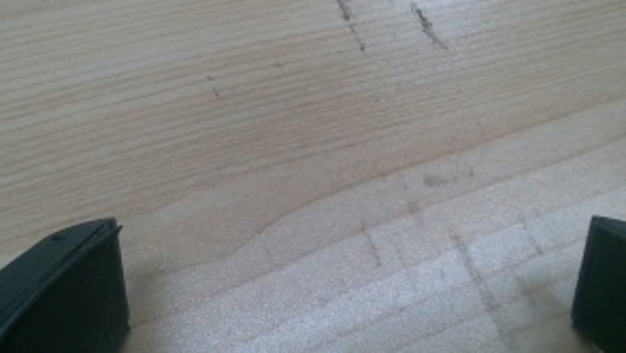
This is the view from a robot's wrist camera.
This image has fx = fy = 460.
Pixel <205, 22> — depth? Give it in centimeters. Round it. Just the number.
14

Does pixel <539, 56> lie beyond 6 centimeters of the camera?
Yes

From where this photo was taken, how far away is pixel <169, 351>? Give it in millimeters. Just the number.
91

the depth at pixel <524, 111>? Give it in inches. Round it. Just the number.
5

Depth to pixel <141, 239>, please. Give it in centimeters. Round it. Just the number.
10

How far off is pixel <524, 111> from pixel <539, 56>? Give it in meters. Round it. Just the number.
0.02

